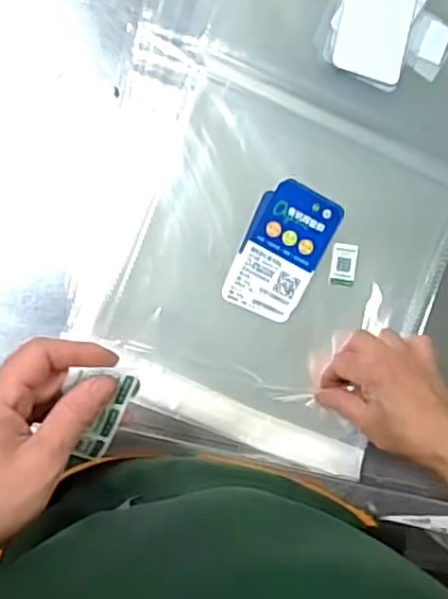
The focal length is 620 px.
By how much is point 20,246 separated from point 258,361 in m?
0.214

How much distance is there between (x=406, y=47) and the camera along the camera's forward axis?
1.732ft

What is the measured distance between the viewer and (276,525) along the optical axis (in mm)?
289

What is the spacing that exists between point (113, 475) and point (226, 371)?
0.431 feet

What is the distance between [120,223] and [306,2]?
249 millimetres

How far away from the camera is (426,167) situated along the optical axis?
0.529 metres

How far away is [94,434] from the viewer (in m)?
0.360

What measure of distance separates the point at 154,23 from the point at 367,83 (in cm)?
18.8

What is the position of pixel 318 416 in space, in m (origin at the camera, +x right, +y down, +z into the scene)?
(0.079, 0.097, 0.517)

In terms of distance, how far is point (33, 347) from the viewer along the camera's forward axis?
0.320m

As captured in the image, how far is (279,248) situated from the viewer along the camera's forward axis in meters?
0.520

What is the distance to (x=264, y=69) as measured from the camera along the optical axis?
0.516 metres

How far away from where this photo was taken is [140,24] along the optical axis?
20.43 inches

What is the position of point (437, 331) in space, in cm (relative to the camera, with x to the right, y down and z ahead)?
(18.2, 2.8, 52.7)

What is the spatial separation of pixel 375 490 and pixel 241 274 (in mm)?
204

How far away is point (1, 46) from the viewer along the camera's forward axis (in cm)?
50.9

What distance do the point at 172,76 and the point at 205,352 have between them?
0.233m

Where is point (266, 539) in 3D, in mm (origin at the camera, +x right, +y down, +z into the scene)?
(18, 104, 274)
